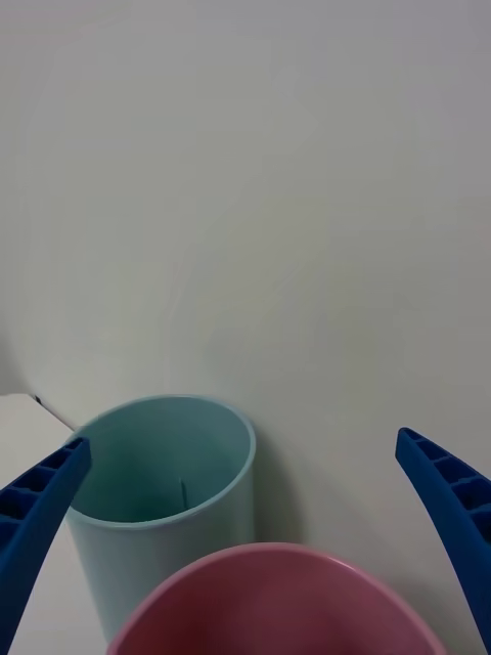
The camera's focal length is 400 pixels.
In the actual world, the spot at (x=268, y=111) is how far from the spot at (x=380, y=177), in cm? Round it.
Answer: 9
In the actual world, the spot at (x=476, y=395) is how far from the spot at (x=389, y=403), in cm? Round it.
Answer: 6
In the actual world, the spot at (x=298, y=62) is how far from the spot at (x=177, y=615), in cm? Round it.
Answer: 34
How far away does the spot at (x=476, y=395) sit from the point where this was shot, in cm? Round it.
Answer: 24
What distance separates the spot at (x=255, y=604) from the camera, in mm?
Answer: 251
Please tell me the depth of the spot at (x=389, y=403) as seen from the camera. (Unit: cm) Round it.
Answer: 28
